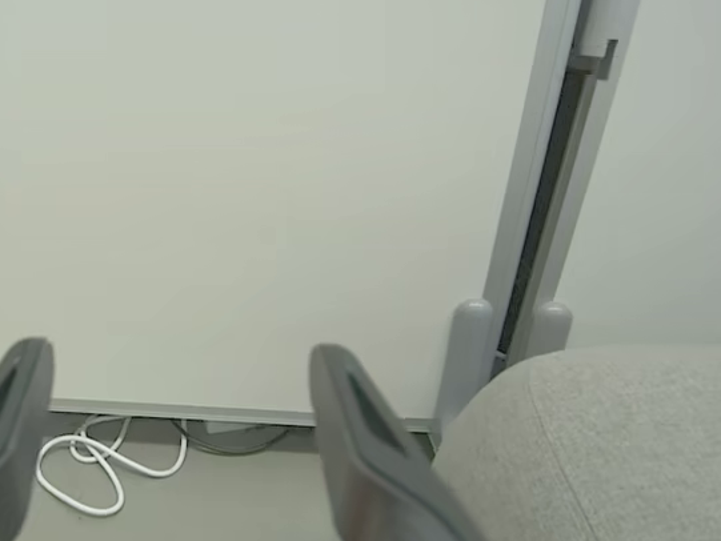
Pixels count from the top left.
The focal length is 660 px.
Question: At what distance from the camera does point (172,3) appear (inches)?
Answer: 23.3

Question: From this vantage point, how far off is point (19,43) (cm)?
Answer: 58.2

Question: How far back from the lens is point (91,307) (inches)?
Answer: 27.7

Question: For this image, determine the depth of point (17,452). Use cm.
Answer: 7.5

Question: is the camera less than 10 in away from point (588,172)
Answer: No.

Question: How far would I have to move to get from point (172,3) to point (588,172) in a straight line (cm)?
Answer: 42.6

